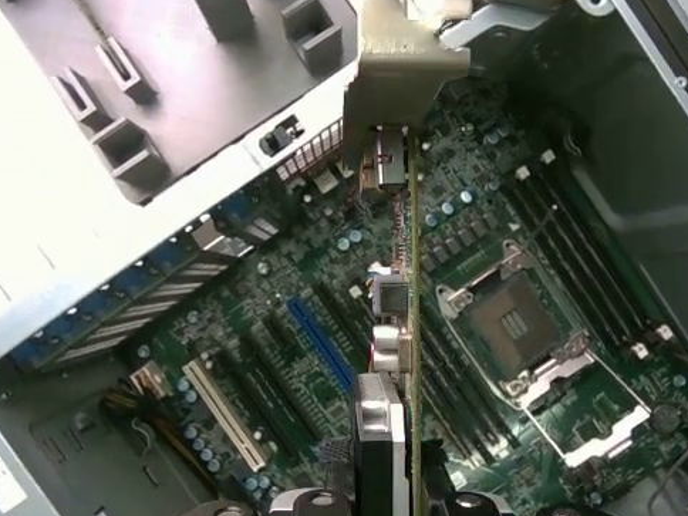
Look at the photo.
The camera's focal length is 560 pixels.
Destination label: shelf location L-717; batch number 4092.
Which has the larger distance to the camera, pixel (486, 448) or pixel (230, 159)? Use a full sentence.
Out of pixel (486, 448) and pixel (230, 159), the one further from the camera is pixel (486, 448).
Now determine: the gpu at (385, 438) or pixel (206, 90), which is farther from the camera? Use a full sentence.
Ranking the gpu at (385, 438) and pixel (206, 90) by depth, the farther comes out as pixel (206, 90).
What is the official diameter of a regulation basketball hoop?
A regulation basketball hoop has an inside diameter of 18 inches, or about 46 centimetres.
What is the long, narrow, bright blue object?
An expansion slot
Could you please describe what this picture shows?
The picture shows the interior of an open desktop computer, with a card seen edge-on in front of a green circuit board that has several slots and a processor socket.
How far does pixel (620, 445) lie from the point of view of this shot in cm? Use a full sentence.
Measured from the camera, pixel (620, 445) is 32.6 centimeters away.
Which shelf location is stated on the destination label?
L-717
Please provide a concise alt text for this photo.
A gripper holds a circuit card above a green motherboard inside an open computer case.
